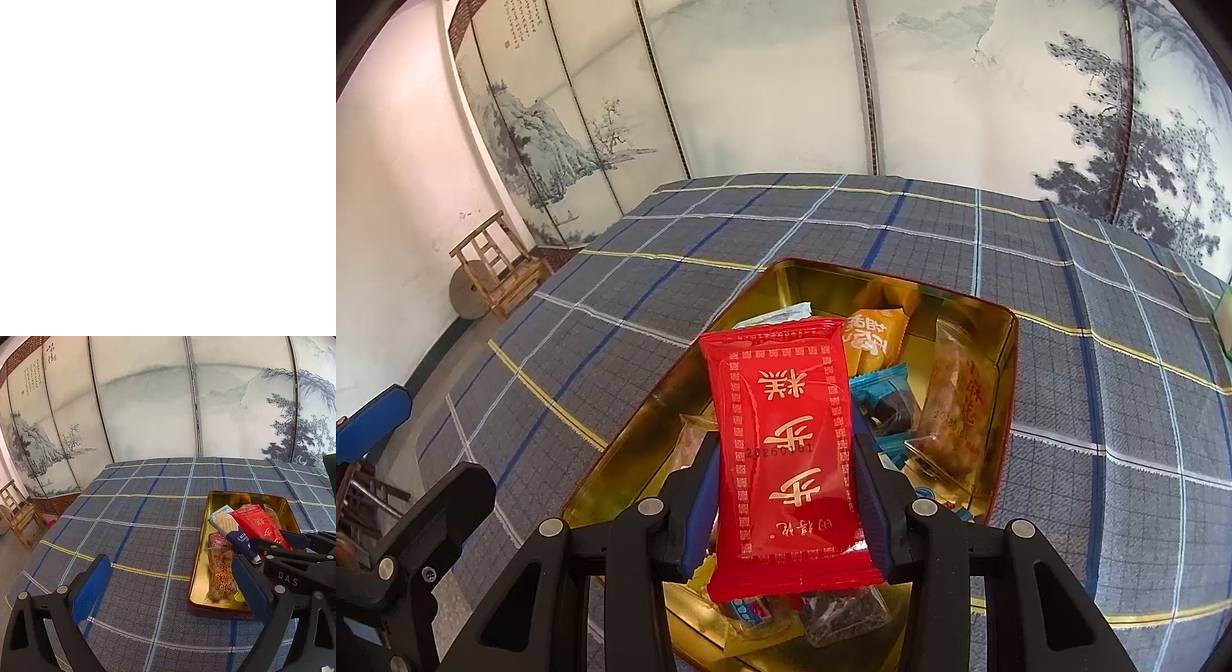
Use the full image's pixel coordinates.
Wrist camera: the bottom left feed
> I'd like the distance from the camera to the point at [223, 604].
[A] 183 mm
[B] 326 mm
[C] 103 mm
[A] 183 mm
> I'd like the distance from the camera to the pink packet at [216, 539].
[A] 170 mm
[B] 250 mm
[B] 250 mm
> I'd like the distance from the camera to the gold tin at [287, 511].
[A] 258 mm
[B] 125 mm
[A] 258 mm
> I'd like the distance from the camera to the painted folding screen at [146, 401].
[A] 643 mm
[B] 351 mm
[A] 643 mm
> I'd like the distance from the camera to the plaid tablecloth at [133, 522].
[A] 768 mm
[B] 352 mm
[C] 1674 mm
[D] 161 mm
[B] 352 mm
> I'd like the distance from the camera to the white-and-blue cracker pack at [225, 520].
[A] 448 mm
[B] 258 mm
[B] 258 mm
